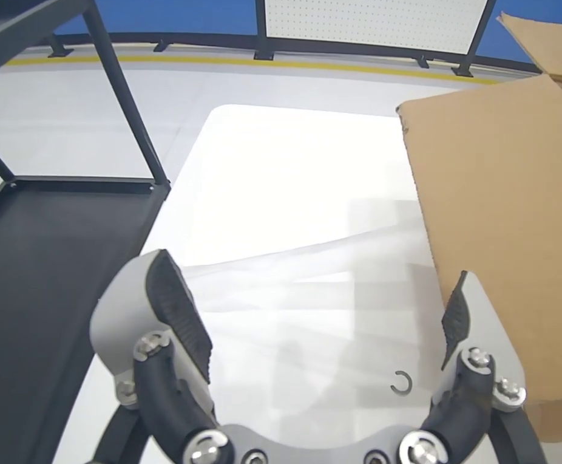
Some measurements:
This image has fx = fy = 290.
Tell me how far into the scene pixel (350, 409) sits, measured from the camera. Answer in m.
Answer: 0.198 m
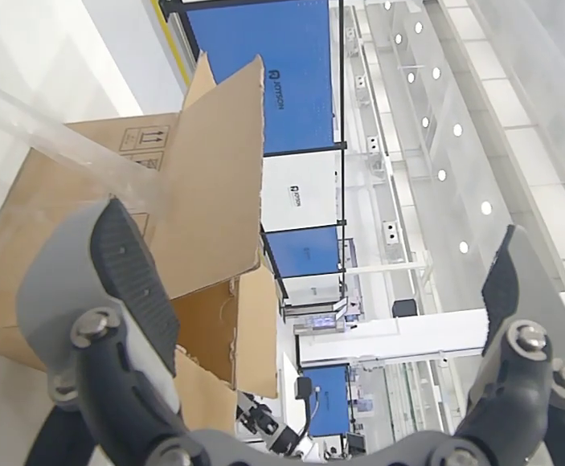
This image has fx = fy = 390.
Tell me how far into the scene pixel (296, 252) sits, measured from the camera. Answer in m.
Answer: 5.436 m
